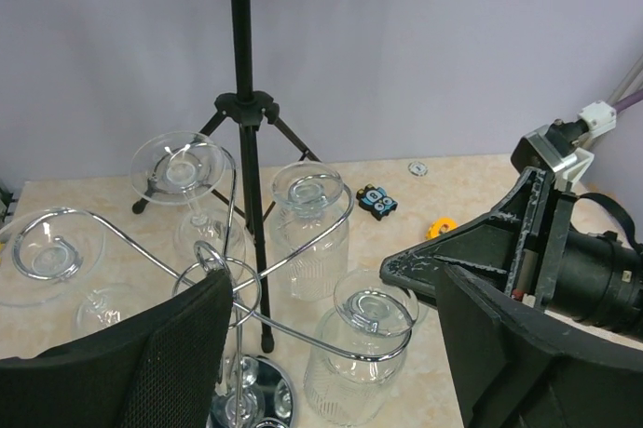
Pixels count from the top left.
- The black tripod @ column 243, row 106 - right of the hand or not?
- no
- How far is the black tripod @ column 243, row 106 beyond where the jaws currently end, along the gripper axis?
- 32.4 centimeters
